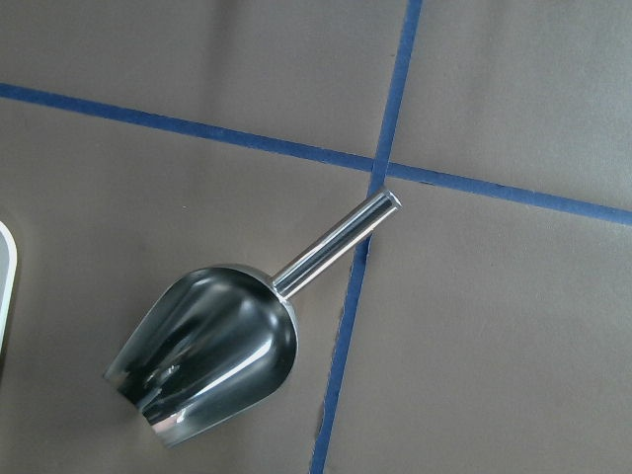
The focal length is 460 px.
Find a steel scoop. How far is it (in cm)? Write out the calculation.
Location: (211, 350)
Edges: (141, 412), (386, 189)
Span in pixels = sqrt((386 - 141)**2 + (412 - 189)**2) = 331 px
Real span ~ 23.0 cm
Distance from the camera = focal length * real span / span in pixels = 460 * 23.0 / 331 = 32.0 cm
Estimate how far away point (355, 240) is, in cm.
28.2
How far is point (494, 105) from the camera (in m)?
0.331
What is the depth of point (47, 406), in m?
0.337
